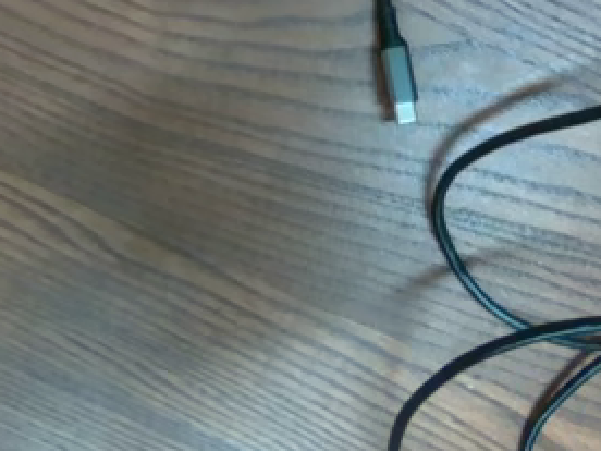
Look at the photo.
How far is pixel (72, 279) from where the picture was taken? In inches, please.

The z-distance from the camera to pixel (72, 279) is 11 inches.

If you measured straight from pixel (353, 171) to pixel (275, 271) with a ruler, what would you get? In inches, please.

From pixel (353, 171) to pixel (275, 271) it is 2 inches.

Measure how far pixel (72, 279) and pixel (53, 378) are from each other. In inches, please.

Straight-line distance, pixel (72, 279) to pixel (53, 378): 2 inches.

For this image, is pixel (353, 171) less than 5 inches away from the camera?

no

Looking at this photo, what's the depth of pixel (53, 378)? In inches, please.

Measured from the camera, pixel (53, 378) is 12 inches away.

